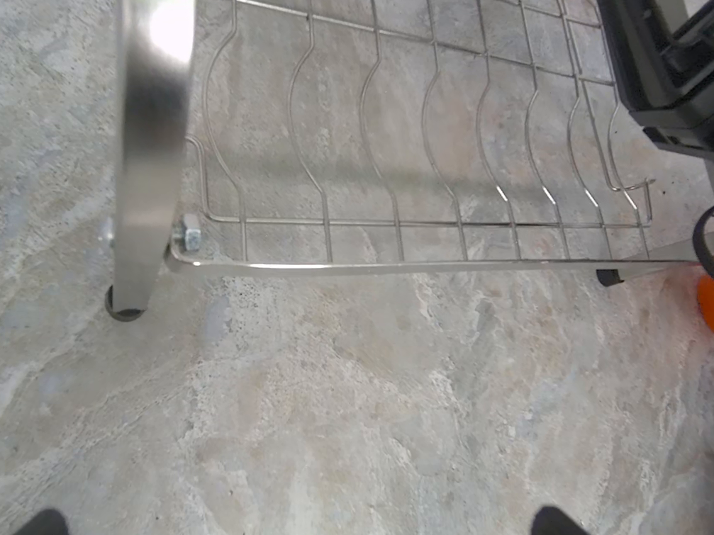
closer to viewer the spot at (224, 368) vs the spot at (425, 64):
the spot at (224, 368)
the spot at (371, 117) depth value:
270 millimeters
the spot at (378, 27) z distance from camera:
288 millimeters
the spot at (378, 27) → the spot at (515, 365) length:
203 millimeters
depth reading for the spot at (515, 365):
287 millimeters
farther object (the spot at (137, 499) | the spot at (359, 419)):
the spot at (359, 419)
